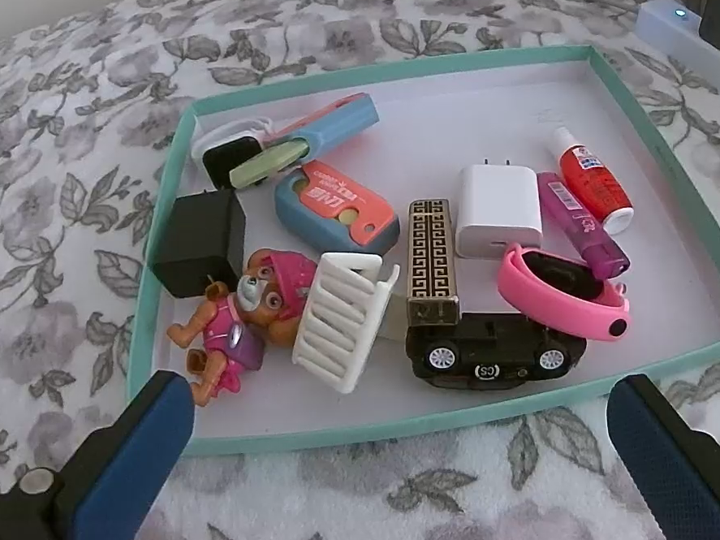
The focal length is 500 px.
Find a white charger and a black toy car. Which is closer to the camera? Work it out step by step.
White charger: at (497, 208), depth ≈ 23.9 cm
Black toy car: at (493, 352), depth ≈ 19.3 cm
Depths: 19.3 < 23.9
Closer: black toy car
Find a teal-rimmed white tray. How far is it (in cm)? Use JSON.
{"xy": [688, 192], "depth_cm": 24.3}
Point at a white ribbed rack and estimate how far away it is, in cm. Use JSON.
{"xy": [343, 323], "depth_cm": 19.1}
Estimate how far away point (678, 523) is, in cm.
6.8
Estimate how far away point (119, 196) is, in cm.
31.4
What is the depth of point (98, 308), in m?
0.257
